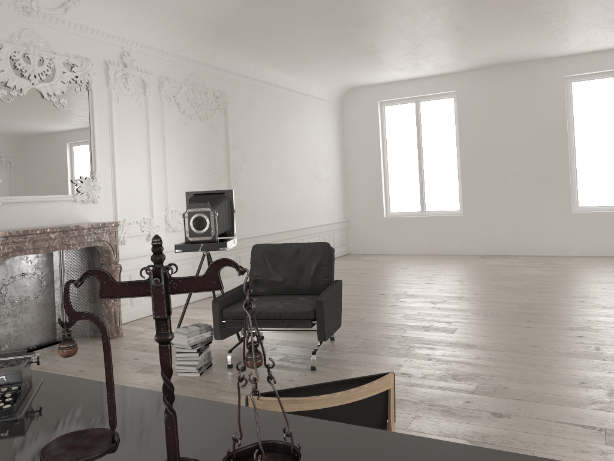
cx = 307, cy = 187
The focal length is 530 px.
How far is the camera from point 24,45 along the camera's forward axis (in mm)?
5379

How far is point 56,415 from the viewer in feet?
4.58

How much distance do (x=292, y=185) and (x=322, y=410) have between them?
831cm

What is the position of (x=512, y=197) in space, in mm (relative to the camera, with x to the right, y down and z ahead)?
(4142, 196, 10660)

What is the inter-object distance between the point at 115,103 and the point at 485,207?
7635mm

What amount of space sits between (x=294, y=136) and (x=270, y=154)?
39.4 inches

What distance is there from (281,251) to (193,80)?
3.59 meters

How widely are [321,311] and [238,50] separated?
5.30 m

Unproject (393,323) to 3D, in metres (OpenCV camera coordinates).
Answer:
(0.92, 1.45, 5.68)

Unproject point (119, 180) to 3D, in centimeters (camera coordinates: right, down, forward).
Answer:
(-226, -9, 639)

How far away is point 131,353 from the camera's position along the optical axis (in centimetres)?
507

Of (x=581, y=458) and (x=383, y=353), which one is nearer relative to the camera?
(x=581, y=458)

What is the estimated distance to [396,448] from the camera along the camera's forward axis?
113 centimetres

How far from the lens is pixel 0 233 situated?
4579 mm

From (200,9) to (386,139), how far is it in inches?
249

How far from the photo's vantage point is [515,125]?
418 inches

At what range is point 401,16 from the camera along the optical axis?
24.0 feet

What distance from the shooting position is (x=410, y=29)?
7923 millimetres

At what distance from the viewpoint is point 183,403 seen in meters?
1.43

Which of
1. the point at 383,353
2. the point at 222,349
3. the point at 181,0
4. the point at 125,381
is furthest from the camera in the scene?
the point at 181,0

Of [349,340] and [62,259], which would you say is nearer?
[349,340]

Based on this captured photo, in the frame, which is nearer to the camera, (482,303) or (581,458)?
(581,458)

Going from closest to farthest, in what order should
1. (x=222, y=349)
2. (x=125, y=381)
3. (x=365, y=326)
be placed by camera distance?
(x=125, y=381), (x=222, y=349), (x=365, y=326)
